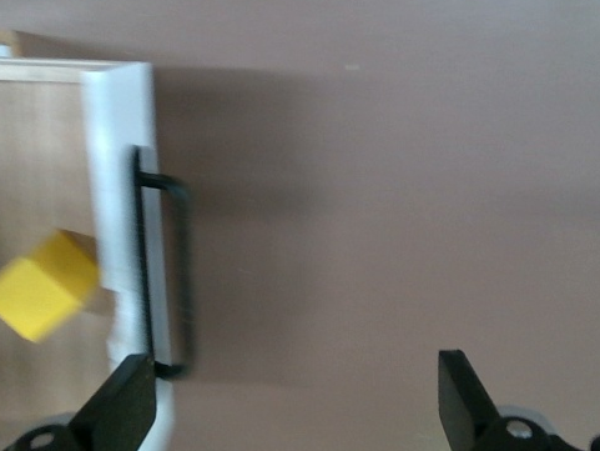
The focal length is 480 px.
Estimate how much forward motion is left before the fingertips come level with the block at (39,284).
17.6cm.
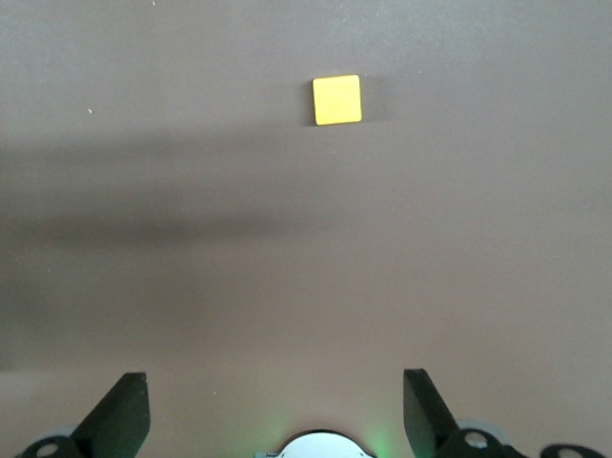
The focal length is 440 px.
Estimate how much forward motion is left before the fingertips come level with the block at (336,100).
34.3cm.
